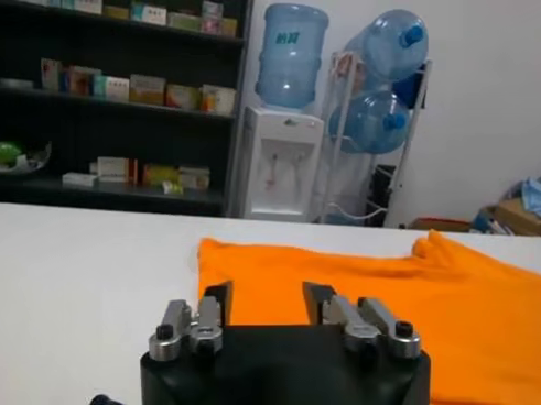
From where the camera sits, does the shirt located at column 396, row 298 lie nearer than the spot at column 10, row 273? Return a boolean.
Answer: False
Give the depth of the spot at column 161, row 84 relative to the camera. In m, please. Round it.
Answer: 1.6 metres
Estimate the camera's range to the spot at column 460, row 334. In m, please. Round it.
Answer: 0.4 metres
